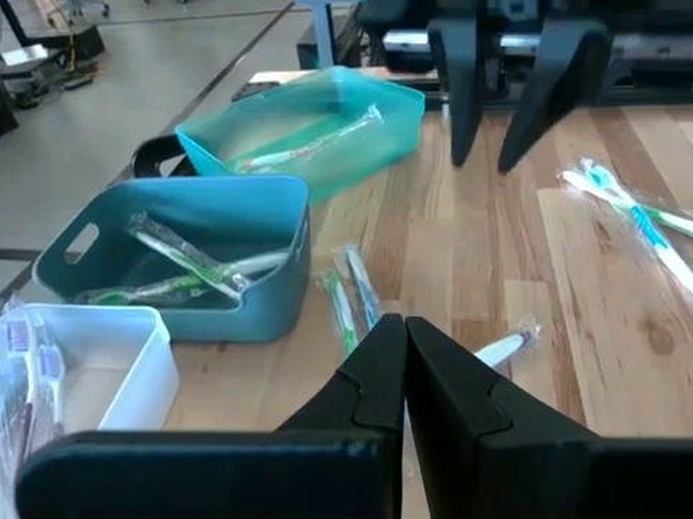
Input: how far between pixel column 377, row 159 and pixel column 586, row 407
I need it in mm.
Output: approximately 356 millimeters
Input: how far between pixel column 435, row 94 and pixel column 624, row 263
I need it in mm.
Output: approximately 384 millimeters
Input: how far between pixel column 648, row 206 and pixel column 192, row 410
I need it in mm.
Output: approximately 459 millimeters
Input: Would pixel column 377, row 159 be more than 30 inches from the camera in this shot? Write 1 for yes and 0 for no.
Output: 0
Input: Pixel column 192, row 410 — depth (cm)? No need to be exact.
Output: approximately 34 centimeters
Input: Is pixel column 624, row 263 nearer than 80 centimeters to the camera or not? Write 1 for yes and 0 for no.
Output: 1
